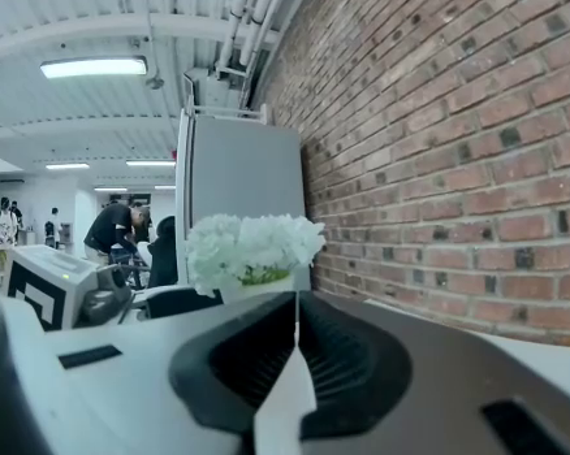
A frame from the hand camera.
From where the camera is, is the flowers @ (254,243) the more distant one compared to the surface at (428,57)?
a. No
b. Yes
a. No

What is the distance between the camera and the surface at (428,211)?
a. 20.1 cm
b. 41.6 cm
b. 41.6 cm

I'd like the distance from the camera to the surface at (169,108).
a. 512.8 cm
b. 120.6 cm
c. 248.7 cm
c. 248.7 cm

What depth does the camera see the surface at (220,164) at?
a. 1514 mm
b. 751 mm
b. 751 mm

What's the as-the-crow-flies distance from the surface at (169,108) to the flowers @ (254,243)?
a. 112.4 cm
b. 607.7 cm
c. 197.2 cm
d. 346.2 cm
d. 346.2 cm

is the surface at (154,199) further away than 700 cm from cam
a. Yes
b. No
b. No

